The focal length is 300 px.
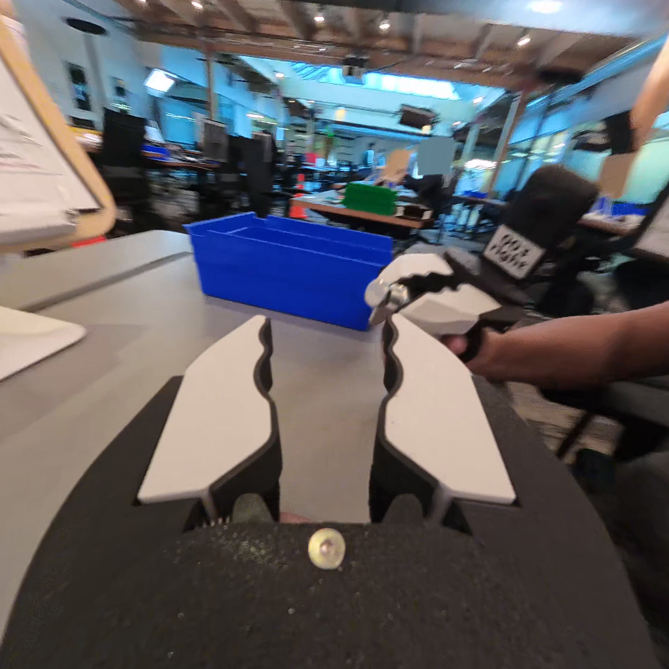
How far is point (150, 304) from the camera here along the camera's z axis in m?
0.422

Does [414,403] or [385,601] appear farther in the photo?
[414,403]

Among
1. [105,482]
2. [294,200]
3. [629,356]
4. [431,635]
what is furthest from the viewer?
[294,200]

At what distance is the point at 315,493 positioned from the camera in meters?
0.212

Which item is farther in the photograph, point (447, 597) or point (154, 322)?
point (154, 322)

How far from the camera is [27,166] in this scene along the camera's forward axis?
0.848 ft

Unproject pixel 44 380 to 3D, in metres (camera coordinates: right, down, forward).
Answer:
(-0.264, 0.041, 0.269)

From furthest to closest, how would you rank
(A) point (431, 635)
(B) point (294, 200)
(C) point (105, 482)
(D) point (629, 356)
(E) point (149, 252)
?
(B) point (294, 200) > (E) point (149, 252) > (D) point (629, 356) > (C) point (105, 482) > (A) point (431, 635)

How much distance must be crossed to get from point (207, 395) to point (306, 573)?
2.07 inches

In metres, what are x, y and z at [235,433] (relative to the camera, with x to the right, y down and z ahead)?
(-0.024, 0.024, 0.072)

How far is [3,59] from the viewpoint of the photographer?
0.872 feet

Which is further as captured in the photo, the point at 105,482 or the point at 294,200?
the point at 294,200

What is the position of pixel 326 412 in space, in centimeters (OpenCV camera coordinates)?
(-0.8, 7.4, 28.6)

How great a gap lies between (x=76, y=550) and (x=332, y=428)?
226 mm

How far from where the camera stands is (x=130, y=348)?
1.072 ft

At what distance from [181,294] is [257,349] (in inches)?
16.77

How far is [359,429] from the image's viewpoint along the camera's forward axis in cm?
27.3

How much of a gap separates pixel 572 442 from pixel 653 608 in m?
0.745

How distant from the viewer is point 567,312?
8.899 feet

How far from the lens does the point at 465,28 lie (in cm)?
502.2

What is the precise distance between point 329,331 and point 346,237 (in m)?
0.237

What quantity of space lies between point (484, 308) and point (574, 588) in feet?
0.573

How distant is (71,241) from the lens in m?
0.286
